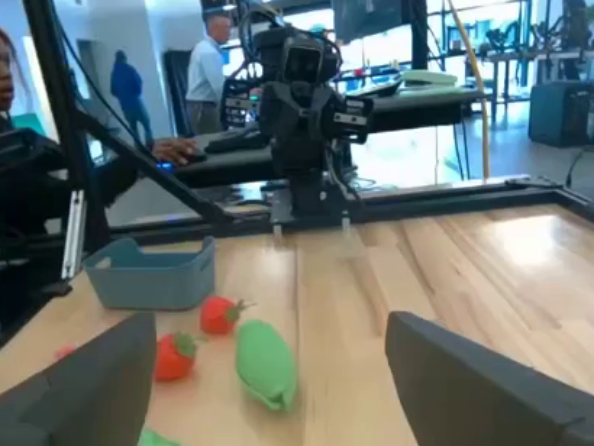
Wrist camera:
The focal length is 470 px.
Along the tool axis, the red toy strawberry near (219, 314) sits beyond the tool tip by 13.3 inches.
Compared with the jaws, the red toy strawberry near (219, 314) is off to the left.
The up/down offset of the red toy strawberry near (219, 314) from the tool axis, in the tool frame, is 7.2 inches down.
